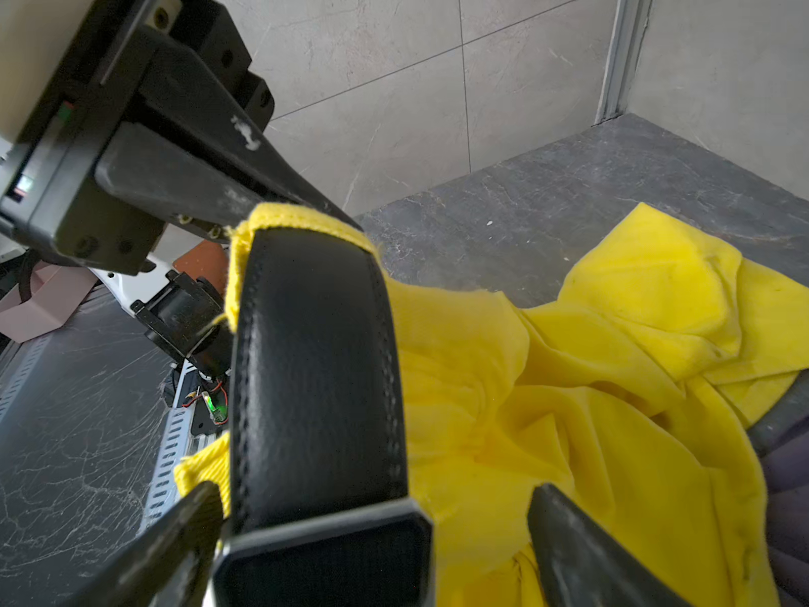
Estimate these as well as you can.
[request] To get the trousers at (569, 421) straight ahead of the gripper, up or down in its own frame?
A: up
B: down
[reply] B
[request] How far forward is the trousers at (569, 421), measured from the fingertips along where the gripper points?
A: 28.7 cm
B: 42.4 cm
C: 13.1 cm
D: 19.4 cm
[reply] C
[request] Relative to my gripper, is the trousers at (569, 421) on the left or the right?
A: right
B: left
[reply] A
